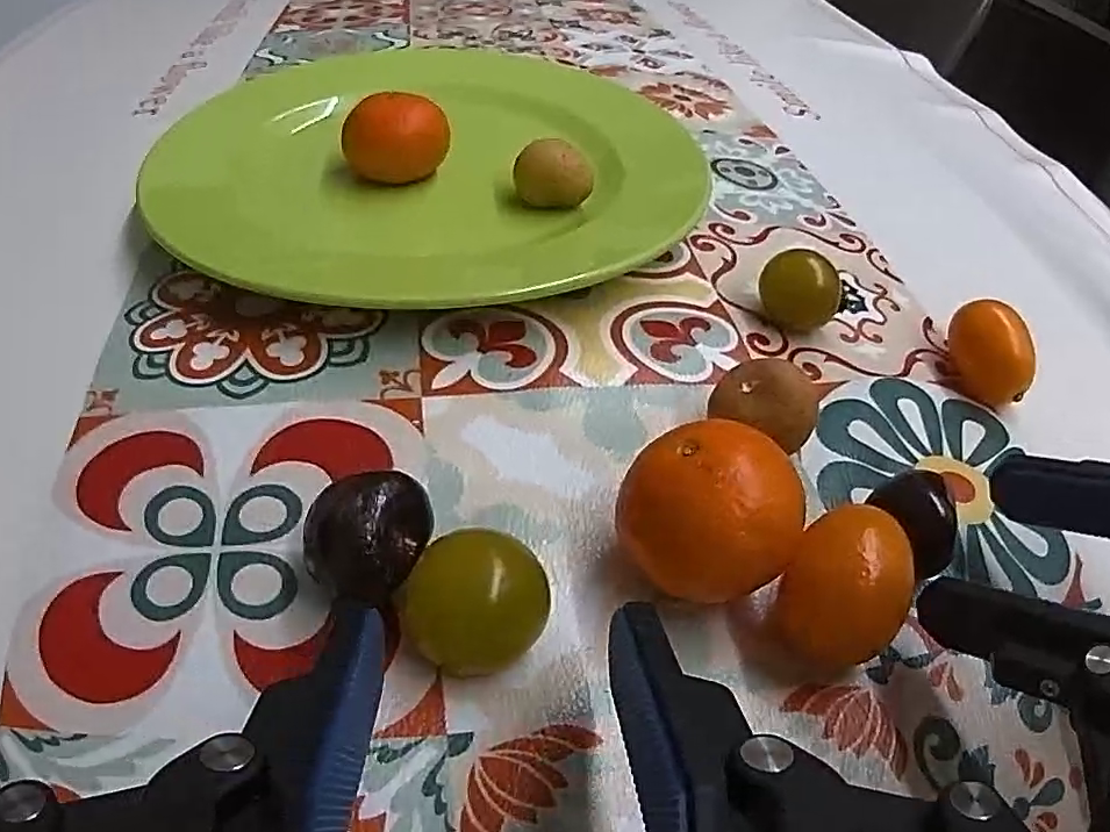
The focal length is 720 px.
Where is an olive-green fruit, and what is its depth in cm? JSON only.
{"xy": [475, 600], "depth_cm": 12.9}
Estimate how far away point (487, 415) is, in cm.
18.8
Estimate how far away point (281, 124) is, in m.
0.284
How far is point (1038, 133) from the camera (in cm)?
175.8
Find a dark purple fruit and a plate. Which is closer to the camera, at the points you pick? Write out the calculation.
Dark purple fruit: pixel (367, 536), depth ≈ 13.6 cm
Plate: pixel (226, 208), depth ≈ 23.2 cm
Comparison: 13.6 < 23.2
Answer: dark purple fruit
